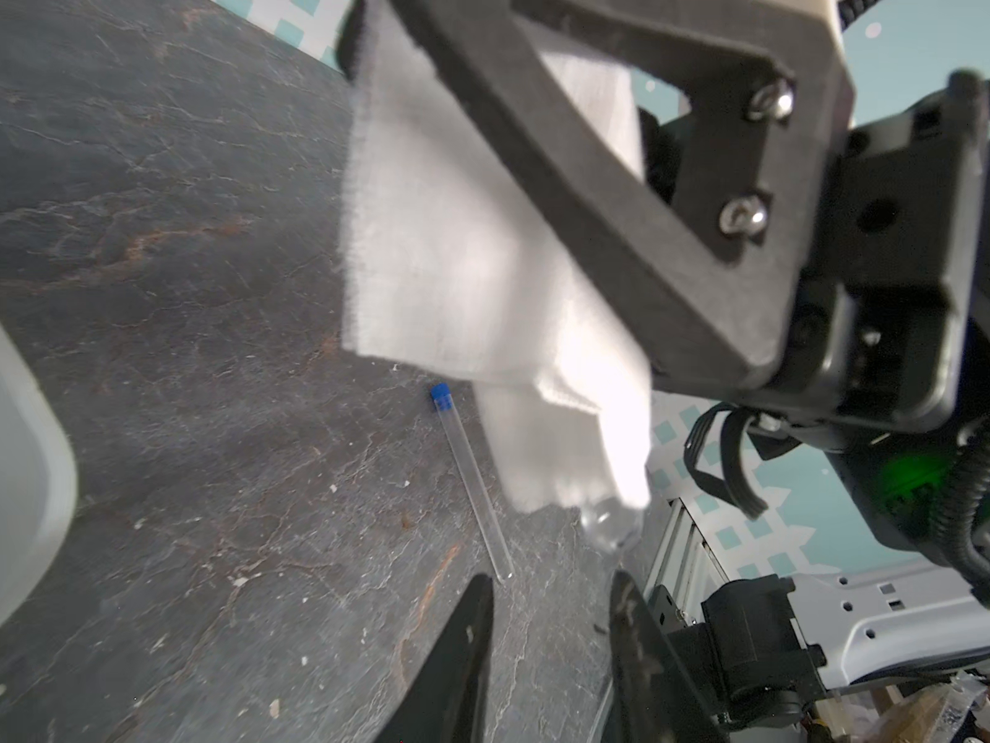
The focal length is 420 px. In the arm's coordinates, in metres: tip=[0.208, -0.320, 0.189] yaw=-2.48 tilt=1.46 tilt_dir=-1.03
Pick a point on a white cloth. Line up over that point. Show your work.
White cloth: at (461, 256)
Where the gripper would land: below the picture
Gap right in the picture ≈ -0.061 m
Gap up in the picture ≈ 0.016 m
Picture right, in the arm's axes = (cos(yaw), sin(yaw)) = (cos(-2.48), sin(-2.48)) = (-0.789, -0.614)
Picture up, in the arm's axes = (-sin(yaw), cos(yaw)) = (0.614, -0.789)
Move = gap right × picture right + gap up × picture up = -0.061 × (-0.789, -0.614) + 0.016 × (0.614, -0.789) = (0.058, 0.025) m
Target = tip + move = (0.208, -0.320) + (0.058, 0.025) = (0.266, -0.295) m
Distance to move = √(0.058² + 0.025²) = 0.063 m
Lined up to begin with (within 0.02 m)? 0.063 ≥ 0.02, so no
